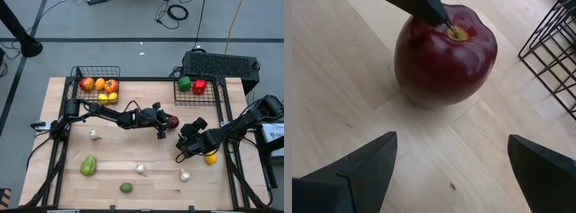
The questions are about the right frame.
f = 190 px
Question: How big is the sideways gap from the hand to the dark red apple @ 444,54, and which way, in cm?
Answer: Maybe 0.6 cm left.

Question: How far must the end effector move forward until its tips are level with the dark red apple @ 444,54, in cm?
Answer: The dark red apple @ 444,54 is 1.9 cm ahead.

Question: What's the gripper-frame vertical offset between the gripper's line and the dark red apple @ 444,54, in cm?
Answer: Looks like 4.6 cm up.

